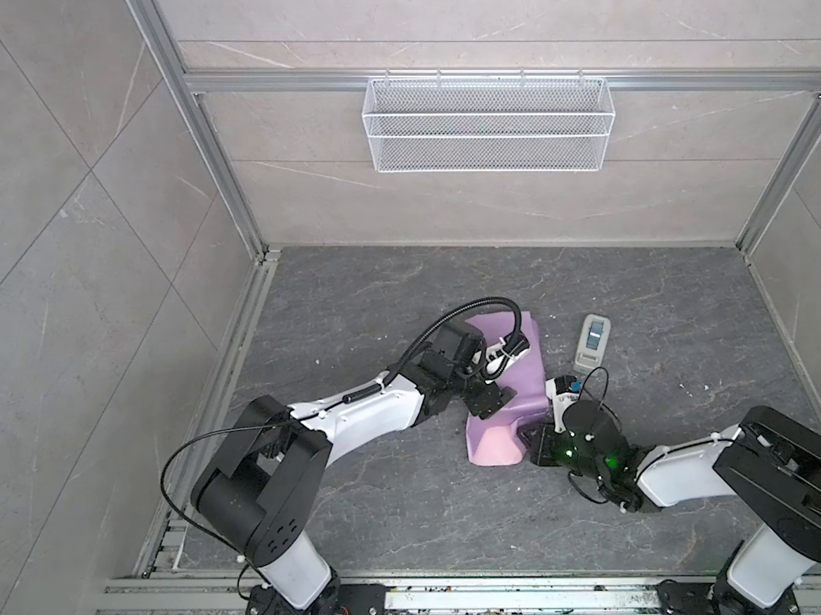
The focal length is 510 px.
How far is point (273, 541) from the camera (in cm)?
46.2
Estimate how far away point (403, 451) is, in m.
0.909
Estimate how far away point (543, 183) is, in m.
1.131
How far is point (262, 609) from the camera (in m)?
0.749
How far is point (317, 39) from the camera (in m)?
0.890
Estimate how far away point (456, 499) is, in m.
0.856
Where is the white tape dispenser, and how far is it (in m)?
(592, 344), 1.009 m
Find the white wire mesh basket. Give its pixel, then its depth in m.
(568, 129), 0.901 m
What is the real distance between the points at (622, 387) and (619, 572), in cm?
32.4
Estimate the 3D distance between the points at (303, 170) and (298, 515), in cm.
80.7
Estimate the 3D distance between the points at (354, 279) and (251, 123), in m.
0.381
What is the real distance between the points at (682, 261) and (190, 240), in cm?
106.5
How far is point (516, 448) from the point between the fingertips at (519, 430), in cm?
3.2
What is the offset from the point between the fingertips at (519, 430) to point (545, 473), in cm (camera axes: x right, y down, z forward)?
4.3, 6.8, -2.6
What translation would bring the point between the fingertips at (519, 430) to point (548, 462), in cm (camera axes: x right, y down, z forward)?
3.8, 2.5, -9.6
